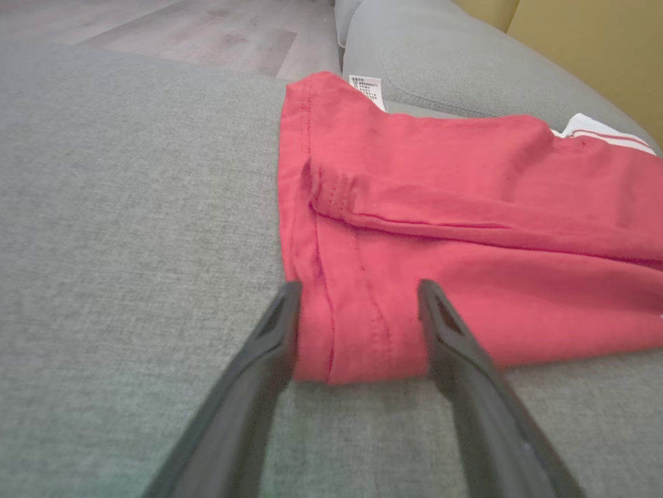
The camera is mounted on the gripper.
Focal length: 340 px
What's the distance between point (154, 117) and point (240, 326) (mm)? Reply in plain English.
Roughly 151 millimeters in a straight line.
What's the distance between point (416, 139) and point (401, 404) (mm)? Reply in plain English.
Roughly 162 millimeters in a straight line.
What's the distance between point (342, 436) and point (418, 18) (mm)? Reply in plain English.
Roughly 982 millimeters in a straight line.
What's the z-distance of point (342, 436) from the camera (mm)? Reply in plain English.
Around 92 millimeters.
how far behind point (401, 404), depth-wise, is point (333, 138) (mm)? Reply in plain English.
My estimate is 91 millimeters.
